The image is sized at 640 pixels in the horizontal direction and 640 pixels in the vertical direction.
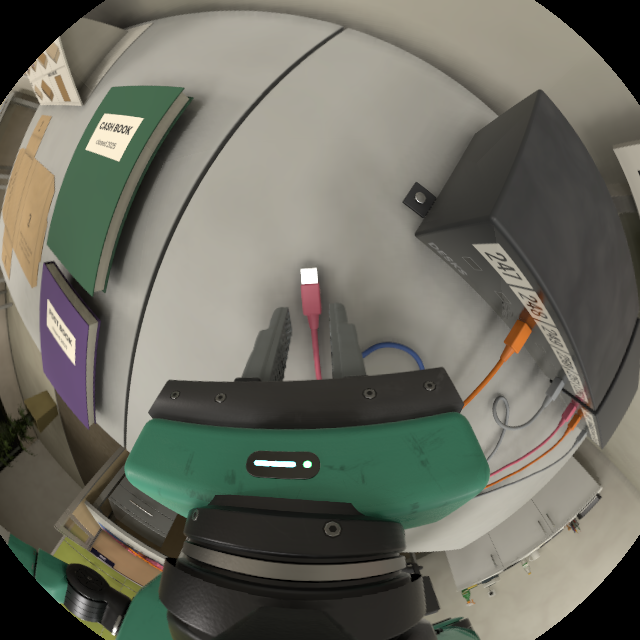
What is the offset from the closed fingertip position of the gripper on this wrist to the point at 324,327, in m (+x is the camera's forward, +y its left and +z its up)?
(0.026, -0.011, -0.008)

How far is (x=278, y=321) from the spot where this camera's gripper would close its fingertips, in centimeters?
2.9

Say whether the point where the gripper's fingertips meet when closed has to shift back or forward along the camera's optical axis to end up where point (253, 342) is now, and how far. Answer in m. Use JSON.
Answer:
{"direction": "forward", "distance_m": 0.031}

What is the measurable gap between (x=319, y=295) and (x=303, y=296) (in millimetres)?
12

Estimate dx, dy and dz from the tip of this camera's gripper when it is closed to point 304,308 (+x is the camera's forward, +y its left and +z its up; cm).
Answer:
(1.0, 0.5, 0.7)

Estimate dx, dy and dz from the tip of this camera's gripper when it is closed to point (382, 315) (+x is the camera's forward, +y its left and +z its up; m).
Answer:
(0.022, -0.059, 0.002)

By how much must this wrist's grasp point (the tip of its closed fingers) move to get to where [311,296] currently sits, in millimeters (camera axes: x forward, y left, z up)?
(8, -1, 16)

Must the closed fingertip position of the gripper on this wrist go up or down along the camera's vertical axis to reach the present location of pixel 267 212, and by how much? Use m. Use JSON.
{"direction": "up", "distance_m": 0.083}

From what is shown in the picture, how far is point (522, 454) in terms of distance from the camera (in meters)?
0.242

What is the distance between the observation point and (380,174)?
0.516 ft

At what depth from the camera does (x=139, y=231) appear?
0.170 metres

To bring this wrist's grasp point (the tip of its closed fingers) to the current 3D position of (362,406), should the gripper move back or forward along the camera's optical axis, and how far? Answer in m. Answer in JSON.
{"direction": "back", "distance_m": 0.099}

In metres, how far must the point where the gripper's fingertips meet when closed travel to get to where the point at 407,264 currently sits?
0.090

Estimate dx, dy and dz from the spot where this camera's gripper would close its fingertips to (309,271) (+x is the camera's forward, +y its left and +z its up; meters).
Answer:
(0.005, 0.001, 0.034)

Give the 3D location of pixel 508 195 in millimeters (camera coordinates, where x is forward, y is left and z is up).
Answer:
(69, -84, 56)

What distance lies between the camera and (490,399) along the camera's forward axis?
20.9cm

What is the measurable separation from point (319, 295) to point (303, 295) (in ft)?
0.039

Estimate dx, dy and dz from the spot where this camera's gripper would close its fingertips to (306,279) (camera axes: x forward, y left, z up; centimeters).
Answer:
(0.6, 0.3, 2.8)

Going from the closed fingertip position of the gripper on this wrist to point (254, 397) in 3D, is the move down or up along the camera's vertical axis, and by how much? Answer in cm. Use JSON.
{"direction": "down", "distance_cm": 2.8}

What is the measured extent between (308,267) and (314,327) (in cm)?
4.7
